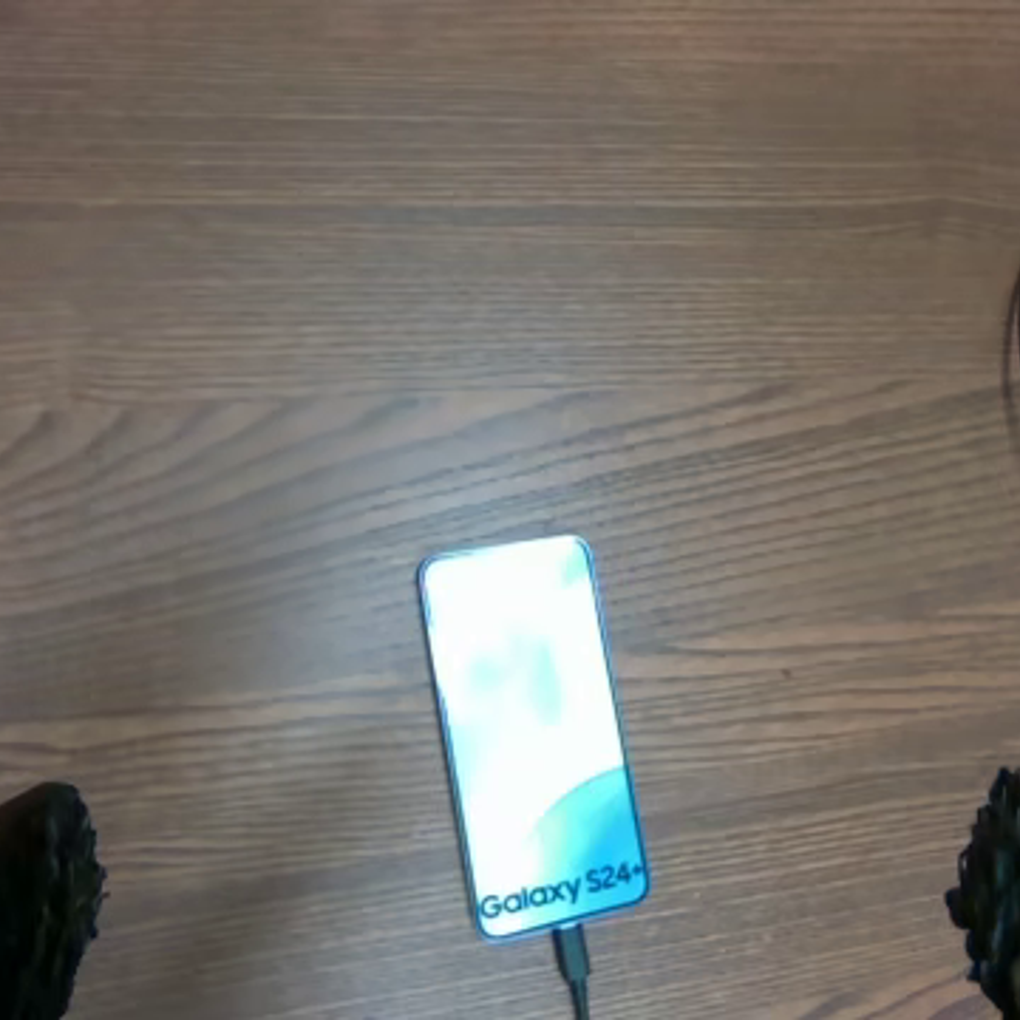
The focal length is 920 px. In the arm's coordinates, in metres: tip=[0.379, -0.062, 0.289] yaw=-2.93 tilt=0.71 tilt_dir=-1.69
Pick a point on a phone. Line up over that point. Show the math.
Phone: pixel (522, 670)
Going straight down, the gripper lands at: (349, 736)
Gap right in the image ≈ 0.070 m
Gap up in the image ≈ 0.028 m
Image right, in the arm's axes = (cos(yaw), sin(yaw)) = (cos(-2.93), sin(-2.93)) = (-0.978, -0.210)
Image up, in the arm's axes = (-sin(yaw), cos(yaw)) = (0.210, -0.978)
Move = gap right × image right + gap up × image up = 0.070 × (-0.978, -0.210) + 0.028 × (0.210, -0.978) = (-0.063, -0.042) m
Goal = tip + move = (0.379, -0.062) + (-0.063, -0.042) = (0.316, -0.104) m
Length of the move = √((-0.063)² + (-0.042)²) = 0.076 m
Lined up to begin with (within 0.02 m)? 0.076 ≥ 0.02, so no
